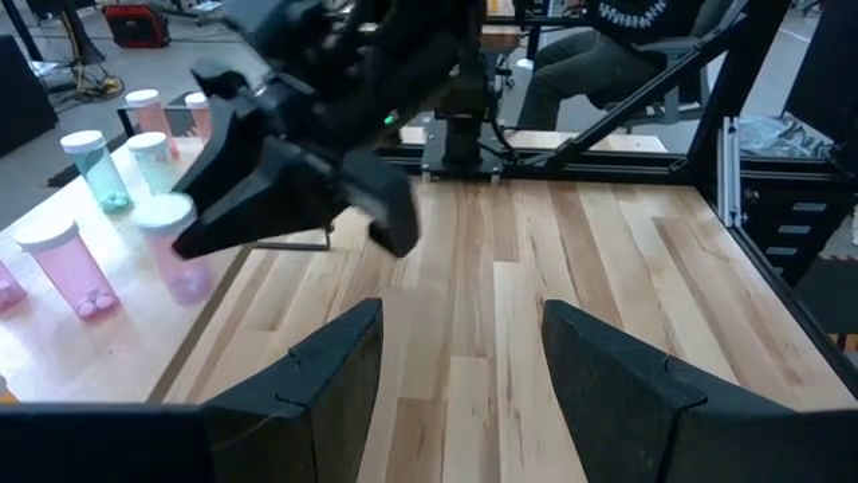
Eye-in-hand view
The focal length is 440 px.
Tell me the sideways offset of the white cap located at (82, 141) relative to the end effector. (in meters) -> 0.280 meters to the left.
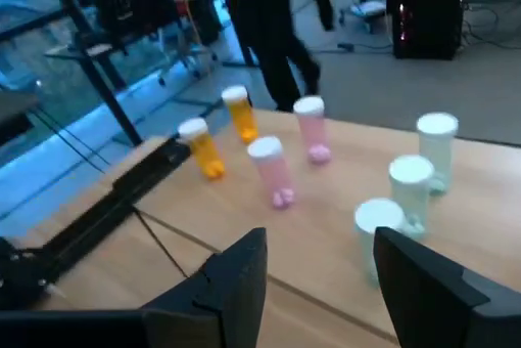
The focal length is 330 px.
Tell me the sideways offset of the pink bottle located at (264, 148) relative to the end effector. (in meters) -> 0.035 meters to the left.
